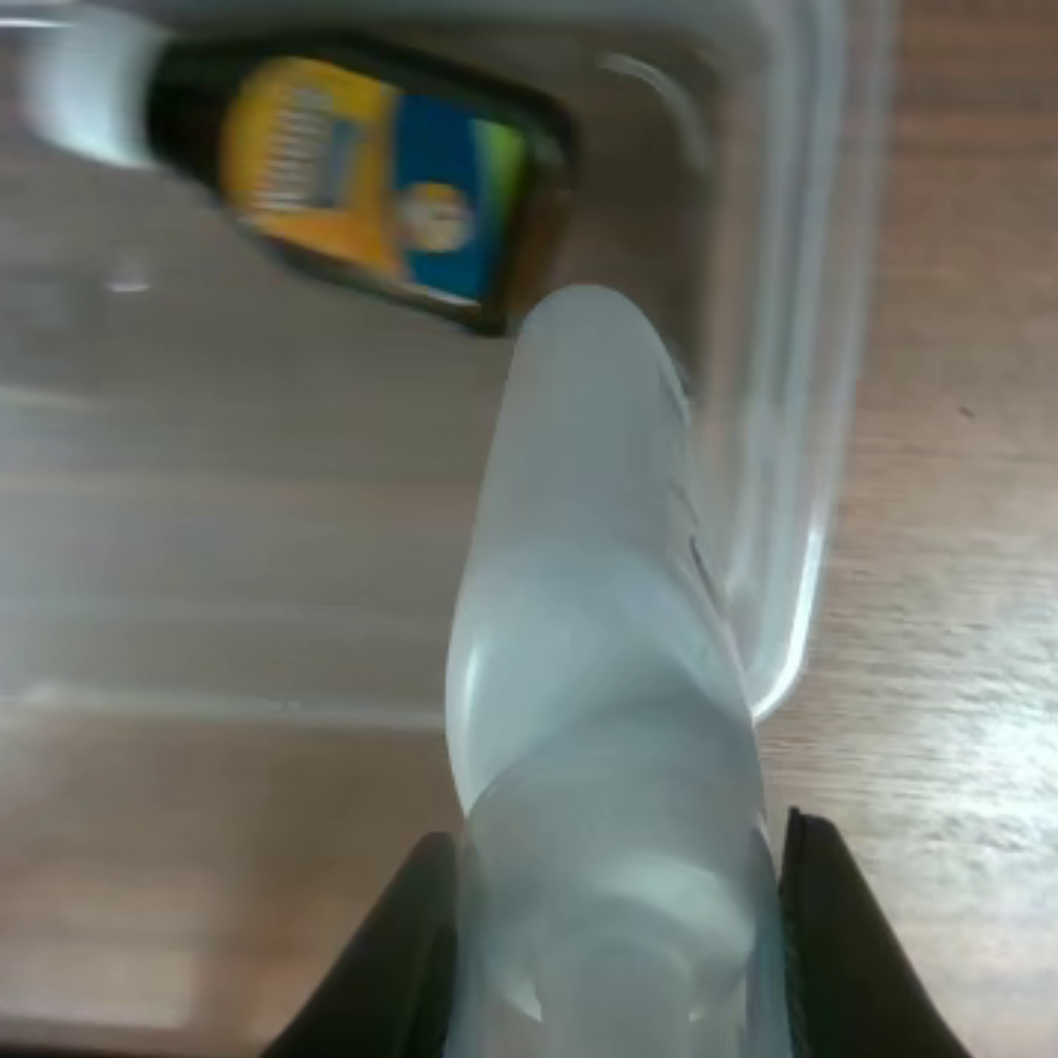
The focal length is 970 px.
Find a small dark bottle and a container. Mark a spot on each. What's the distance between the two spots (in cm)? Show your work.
Small dark bottle: at (375, 153), depth: about 19.4 cm
Container: at (52, 462), depth: about 26.6 cm
Difference across the image: about 11.8 cm
Depth difference = 26.6 - 19.4 = 7.2 cm
Total distance = sqrt(difference across the image^2 + depth difference^2) = sqrt(11.8^2 + 7.2^2) = 13.8 cm
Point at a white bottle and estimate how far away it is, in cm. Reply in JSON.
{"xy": [619, 940], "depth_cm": 7.3}
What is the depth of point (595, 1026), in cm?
7.0
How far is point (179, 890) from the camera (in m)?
0.320
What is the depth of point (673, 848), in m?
0.079
